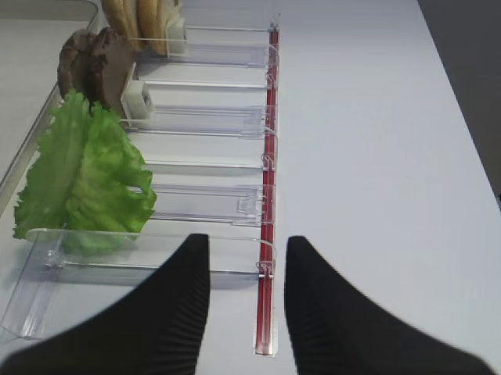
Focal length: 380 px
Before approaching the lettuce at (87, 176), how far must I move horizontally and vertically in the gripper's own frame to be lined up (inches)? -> left: 4.7 in / down: 1.4 in
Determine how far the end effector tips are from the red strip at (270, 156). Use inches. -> 9.9 in
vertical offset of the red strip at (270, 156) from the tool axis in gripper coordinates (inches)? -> down: 2.0 in
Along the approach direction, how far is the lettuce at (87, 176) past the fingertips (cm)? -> 15.6 cm
